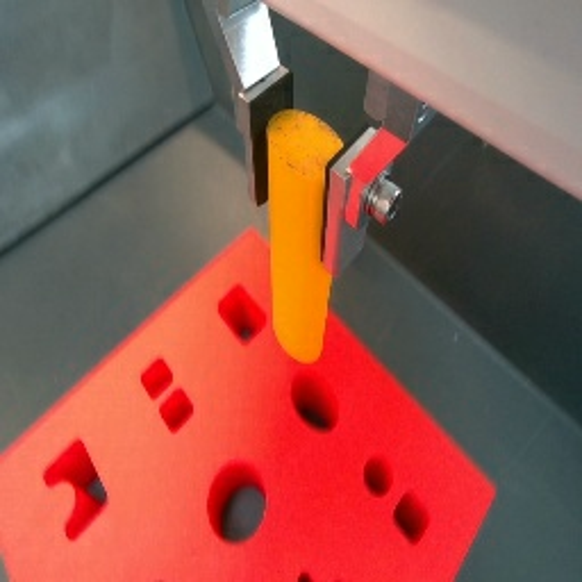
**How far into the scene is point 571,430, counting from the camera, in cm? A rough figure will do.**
28 centimetres

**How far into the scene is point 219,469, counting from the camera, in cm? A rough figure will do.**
22 centimetres

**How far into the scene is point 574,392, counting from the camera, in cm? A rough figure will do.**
27 centimetres

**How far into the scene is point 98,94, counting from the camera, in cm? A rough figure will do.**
40 centimetres

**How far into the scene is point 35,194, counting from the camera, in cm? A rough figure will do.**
37 centimetres

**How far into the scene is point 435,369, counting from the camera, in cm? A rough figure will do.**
30 centimetres

